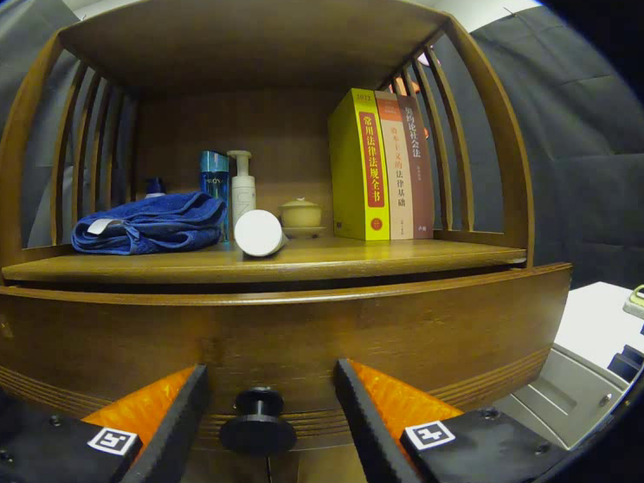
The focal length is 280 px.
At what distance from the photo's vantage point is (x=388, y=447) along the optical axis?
68 mm

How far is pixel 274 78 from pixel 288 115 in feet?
0.334

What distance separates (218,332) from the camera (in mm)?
139

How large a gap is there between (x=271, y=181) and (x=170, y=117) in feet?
0.932

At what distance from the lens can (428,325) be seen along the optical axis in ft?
0.536

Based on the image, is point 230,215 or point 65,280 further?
point 230,215

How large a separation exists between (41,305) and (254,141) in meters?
0.510

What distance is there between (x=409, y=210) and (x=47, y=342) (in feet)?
1.522

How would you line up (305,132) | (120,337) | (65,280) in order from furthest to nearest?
(305,132) → (65,280) → (120,337)

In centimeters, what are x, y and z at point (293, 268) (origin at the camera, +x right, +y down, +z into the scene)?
(-1.9, 2.1, 19.3)

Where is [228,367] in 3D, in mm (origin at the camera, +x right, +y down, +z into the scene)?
(-50, 82, 140)

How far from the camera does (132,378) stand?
12.8 centimetres

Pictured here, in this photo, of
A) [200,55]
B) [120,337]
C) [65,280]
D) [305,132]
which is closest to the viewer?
[120,337]

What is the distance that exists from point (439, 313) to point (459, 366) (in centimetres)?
5.7

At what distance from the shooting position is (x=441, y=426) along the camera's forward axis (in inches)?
2.80

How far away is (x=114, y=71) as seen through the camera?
323 mm

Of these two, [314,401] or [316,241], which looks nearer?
[314,401]

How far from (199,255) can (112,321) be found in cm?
13.1

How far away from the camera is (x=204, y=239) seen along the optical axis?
32.5 cm

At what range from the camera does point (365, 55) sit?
42.1 cm

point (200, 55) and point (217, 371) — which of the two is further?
point (200, 55)

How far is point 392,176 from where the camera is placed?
41.0 cm

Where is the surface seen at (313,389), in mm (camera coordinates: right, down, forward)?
(-1, 102, 149)
